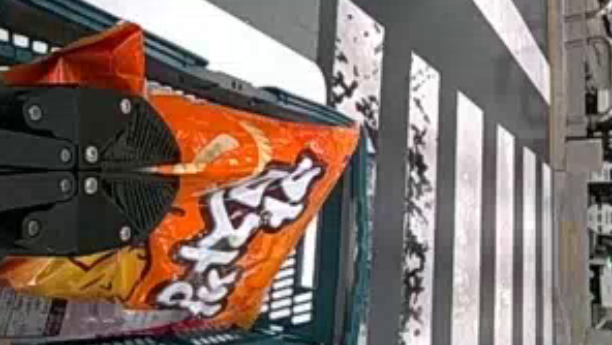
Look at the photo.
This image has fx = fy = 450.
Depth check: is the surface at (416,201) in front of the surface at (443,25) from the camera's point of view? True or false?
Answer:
True.
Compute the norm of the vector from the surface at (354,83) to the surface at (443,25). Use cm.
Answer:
126 cm.
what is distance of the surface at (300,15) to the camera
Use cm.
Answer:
172 cm.
